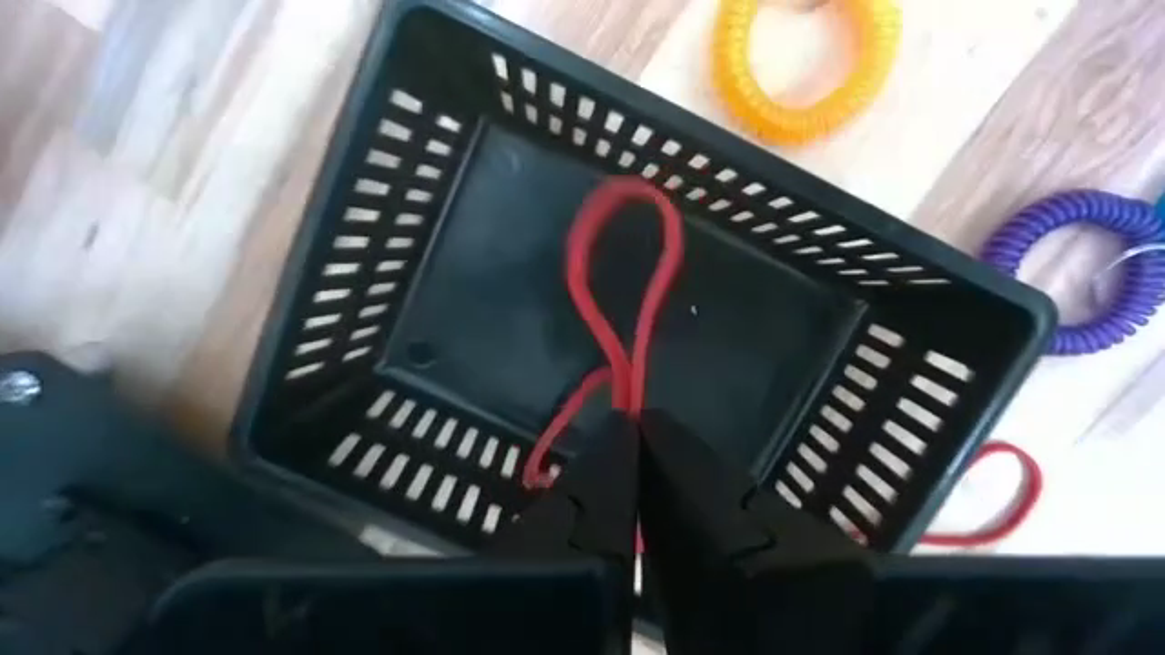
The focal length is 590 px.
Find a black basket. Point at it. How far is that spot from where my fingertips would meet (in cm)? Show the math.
Where the fingertips would meet: pixel (641, 436), depth ≈ 11.0 cm
Black basket: pixel (847, 348), depth ≈ 17.9 cm
Ahead = object depth - fingertip depth = 17.9 - 11.0 = 6.9 cm
Right of the fingertips ≈ 6.9 cm
Down from the fingertips ≈ -1.4 cm
Distance = √(ahead² + right² + down²) = √(6.9² + 6.9² + (-1.4)²) = 9.9 cm
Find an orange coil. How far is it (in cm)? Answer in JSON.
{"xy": [787, 126], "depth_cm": 16.5}
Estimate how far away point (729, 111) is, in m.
0.169
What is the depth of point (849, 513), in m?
0.155
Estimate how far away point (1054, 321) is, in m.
0.124
